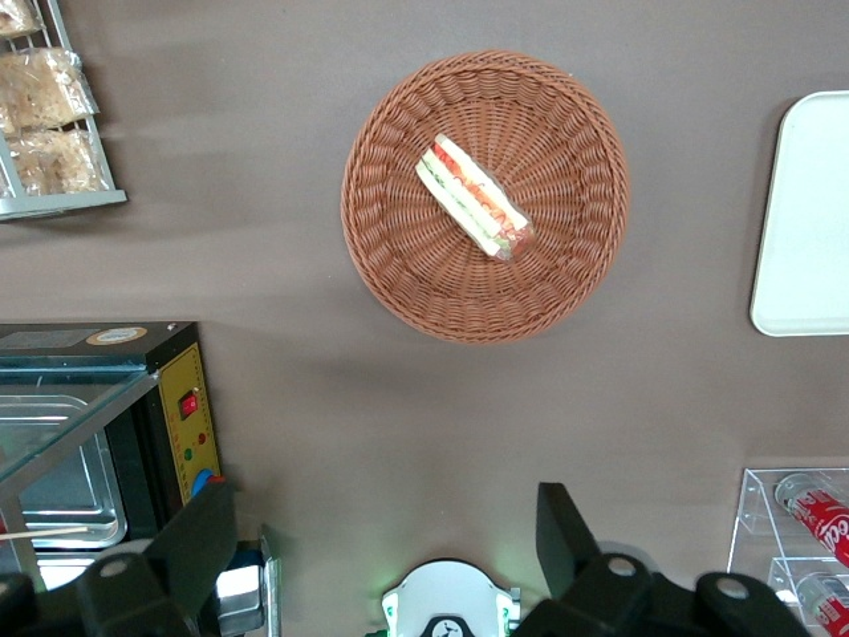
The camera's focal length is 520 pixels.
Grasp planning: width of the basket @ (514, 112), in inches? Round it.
Approx. 11 in

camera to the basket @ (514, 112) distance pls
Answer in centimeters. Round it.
Approx. 53 cm

